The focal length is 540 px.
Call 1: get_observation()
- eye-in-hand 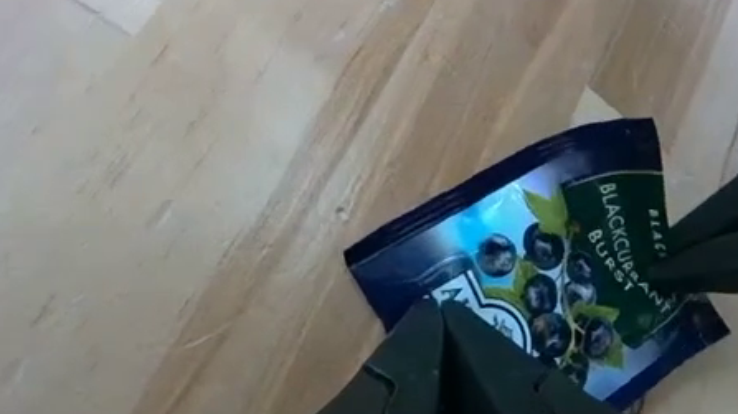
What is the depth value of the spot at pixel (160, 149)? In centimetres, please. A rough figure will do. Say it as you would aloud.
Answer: ten centimetres
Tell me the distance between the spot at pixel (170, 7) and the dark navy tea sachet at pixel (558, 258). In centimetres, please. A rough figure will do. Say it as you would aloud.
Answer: nine centimetres
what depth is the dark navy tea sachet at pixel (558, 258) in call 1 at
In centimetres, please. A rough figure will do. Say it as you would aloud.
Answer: eleven centimetres
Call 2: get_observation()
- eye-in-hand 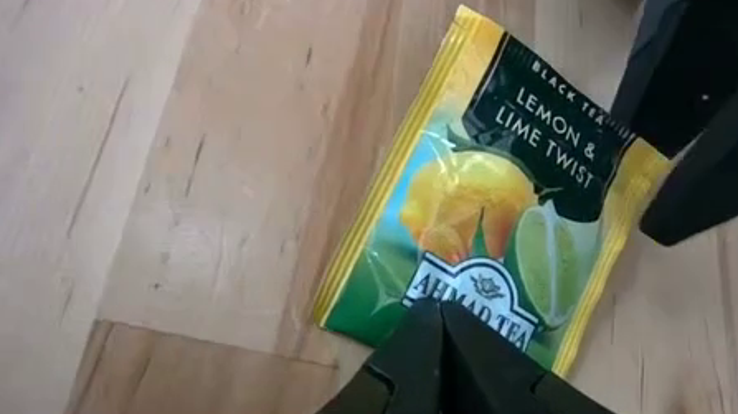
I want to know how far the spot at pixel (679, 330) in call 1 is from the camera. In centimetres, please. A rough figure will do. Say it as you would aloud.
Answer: twelve centimetres
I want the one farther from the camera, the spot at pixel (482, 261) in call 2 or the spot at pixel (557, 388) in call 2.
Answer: the spot at pixel (482, 261) in call 2
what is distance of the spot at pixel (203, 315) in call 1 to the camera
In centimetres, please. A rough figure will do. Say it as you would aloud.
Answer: nine centimetres
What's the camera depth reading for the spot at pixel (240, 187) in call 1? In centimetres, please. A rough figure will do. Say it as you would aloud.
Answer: ten centimetres
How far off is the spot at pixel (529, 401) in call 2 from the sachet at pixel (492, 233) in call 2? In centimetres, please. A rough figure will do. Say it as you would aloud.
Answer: five centimetres
